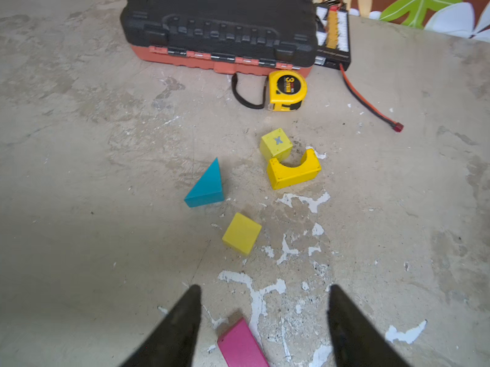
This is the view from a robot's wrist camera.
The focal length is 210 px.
- As the frame is displayed, does the pink block at x=236, y=343 sit down or up from the yellow cube at x=240, y=236? Return JSON.
- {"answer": "down"}
- Is the gripper to the left or right of the yellow block at x=285, y=176 in the image? Return JSON.
- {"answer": "left"}
- In the camera view, which horizontal direction from the yellow cube at x=240, y=236 is the gripper in? Return JSON.
- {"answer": "right"}
- In terms of horizontal position, is the gripper to the right of the pink block at x=236, y=343? Return JSON.
- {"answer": true}
- For reaching the yellow cube at x=240, y=236, does the yellow block at x=285, y=176 go up or down in the picture? Return JSON.
- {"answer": "down"}
